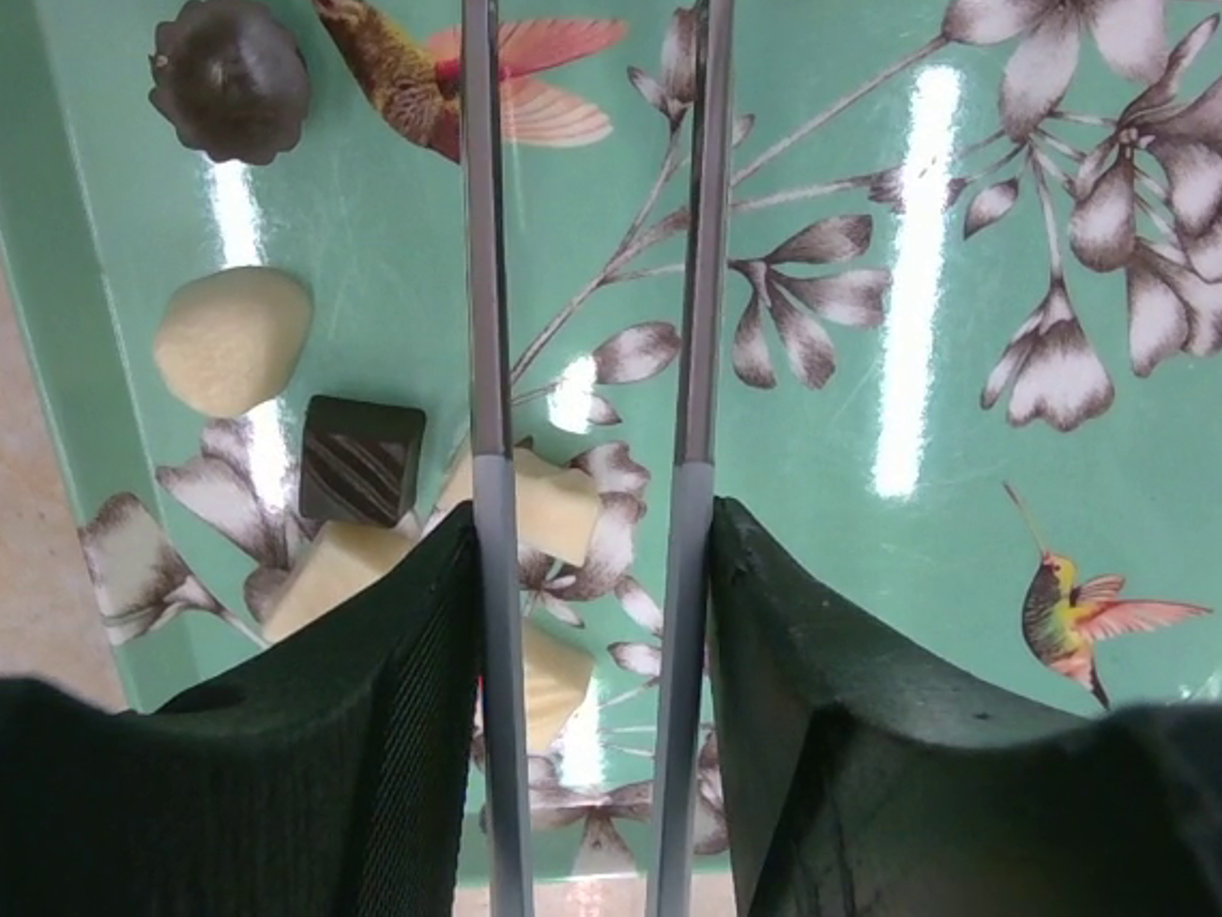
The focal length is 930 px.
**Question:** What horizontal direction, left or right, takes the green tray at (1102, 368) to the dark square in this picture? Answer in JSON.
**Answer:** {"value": "left"}

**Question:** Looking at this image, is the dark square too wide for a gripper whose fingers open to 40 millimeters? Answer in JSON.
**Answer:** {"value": false}

